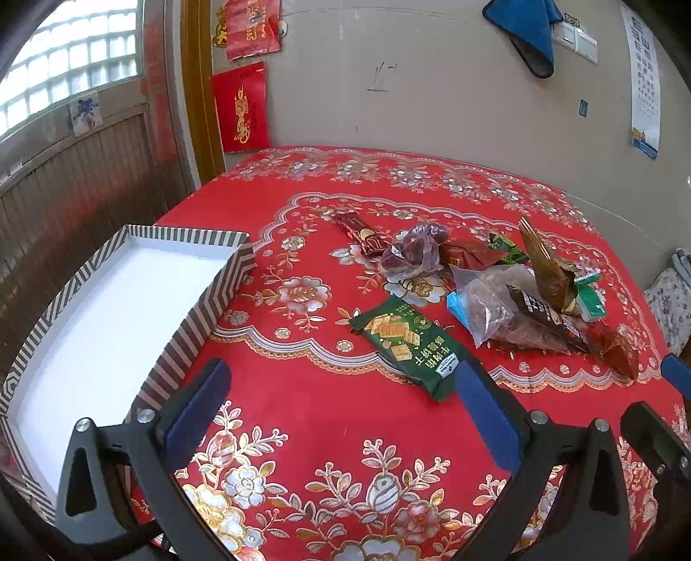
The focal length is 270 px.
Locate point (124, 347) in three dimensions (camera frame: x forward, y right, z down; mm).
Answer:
(179, -201, 58)

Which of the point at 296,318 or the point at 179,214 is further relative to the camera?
the point at 179,214

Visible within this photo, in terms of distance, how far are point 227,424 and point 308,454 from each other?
5.7 centimetres

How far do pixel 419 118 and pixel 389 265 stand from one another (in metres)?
0.501

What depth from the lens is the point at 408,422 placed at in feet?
0.496

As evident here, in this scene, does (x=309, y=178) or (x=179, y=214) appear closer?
(x=179, y=214)

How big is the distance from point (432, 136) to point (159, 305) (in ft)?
2.127

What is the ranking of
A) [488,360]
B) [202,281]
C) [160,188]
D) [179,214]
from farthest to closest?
[160,188]
[179,214]
[202,281]
[488,360]

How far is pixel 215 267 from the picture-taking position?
0.255 metres

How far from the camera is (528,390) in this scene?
15.8 centimetres

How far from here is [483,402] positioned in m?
0.080

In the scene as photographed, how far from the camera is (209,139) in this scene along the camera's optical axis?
0.613 metres

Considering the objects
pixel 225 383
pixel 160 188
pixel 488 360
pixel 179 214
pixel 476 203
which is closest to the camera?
pixel 225 383

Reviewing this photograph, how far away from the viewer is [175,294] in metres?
0.228

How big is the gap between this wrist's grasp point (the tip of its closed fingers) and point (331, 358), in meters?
0.060

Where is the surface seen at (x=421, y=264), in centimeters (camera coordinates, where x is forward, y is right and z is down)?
(21.9, 6.8, -1.7)

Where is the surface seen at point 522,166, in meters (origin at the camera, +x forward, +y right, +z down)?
(0.526, 0.472, -0.310)

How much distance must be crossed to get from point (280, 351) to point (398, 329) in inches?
3.55

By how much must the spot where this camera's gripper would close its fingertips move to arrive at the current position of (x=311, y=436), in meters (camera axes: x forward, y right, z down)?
(0.014, -0.019, 0.059)

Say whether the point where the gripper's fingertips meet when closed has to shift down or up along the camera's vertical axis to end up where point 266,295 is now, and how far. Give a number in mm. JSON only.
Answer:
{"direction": "up", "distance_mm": 25}

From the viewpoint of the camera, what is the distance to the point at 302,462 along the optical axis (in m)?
0.132

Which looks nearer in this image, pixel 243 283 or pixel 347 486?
pixel 347 486

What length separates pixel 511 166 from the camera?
1.762 ft

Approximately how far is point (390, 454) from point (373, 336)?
8.6 centimetres

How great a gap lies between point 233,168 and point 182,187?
0.231 m

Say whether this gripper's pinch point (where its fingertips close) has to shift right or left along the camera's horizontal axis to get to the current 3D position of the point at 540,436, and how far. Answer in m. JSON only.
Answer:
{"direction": "right", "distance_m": 0.060}

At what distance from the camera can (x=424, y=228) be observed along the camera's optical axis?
0.247 m
